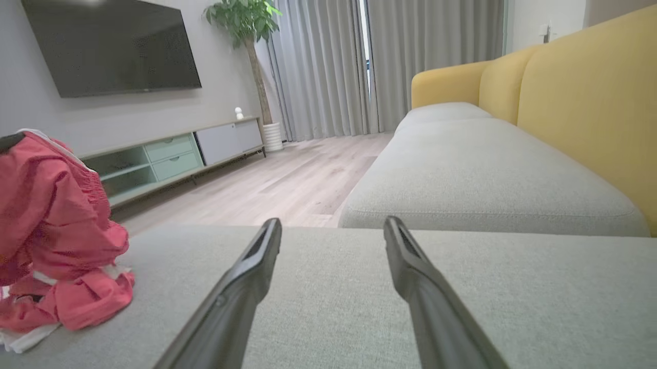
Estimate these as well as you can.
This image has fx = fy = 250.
| farther from camera (the wide grey seat cushion at (359, 286) vs the low TV cabinet at (170, 153)) | the low TV cabinet |
| depth at the spot at pixel (388, 176) | 65cm |
| deeper of the garment at (56, 230) and the spot at pixel (140, 220) | the spot at pixel (140, 220) |
| the spot at pixel (358, 93) observed depth | 340cm |
